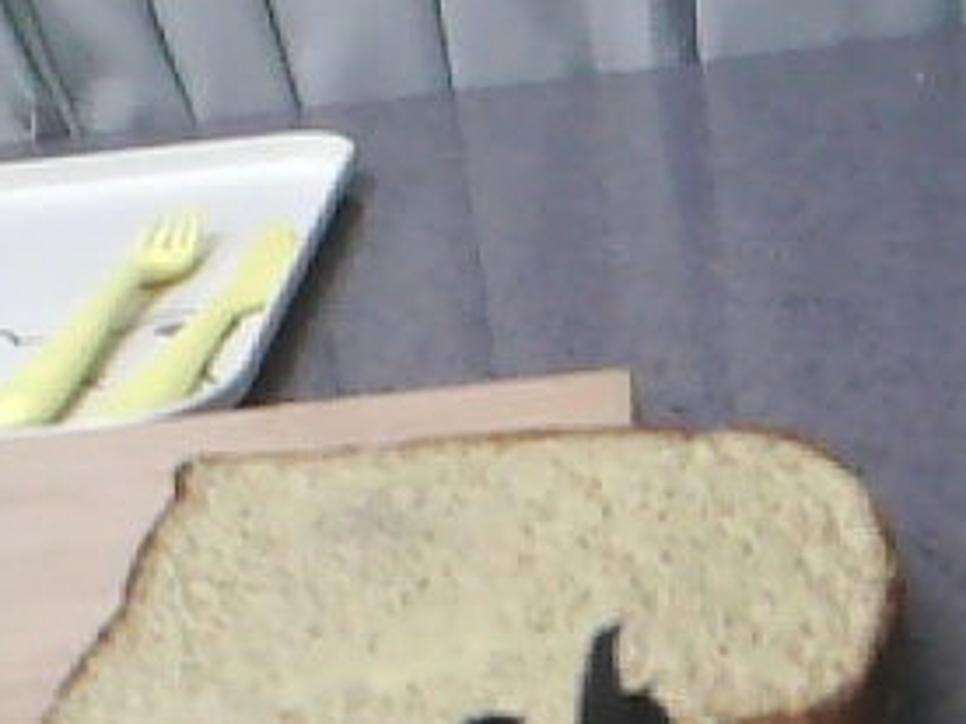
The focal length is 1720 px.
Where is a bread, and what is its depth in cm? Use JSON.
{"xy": [330, 603], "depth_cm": 30.5}
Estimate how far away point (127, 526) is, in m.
0.38
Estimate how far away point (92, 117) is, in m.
0.79
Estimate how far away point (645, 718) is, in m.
0.11
